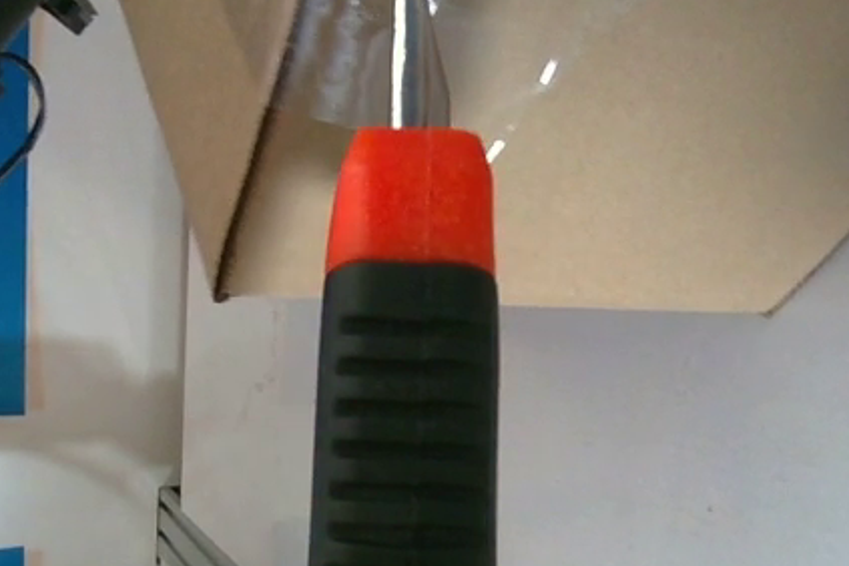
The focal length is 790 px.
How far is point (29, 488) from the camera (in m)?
0.717
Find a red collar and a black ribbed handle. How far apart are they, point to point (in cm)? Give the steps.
Red collar: pixel (410, 197), depth ≈ 6.7 cm
Black ribbed handle: pixel (404, 548), depth ≈ 5.9 cm
Offset in the image plane ≈ 2.8 cm
Depth offset = 6.7 - 5.9 = 0.8 cm
Distance = √(offset in the image plane² + depth offset²) = √(2.8² + 0.8²) = 2.9 cm
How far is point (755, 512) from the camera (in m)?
0.226
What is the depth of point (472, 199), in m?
0.068
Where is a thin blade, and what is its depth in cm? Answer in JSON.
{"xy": [410, 27], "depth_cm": 7.9}
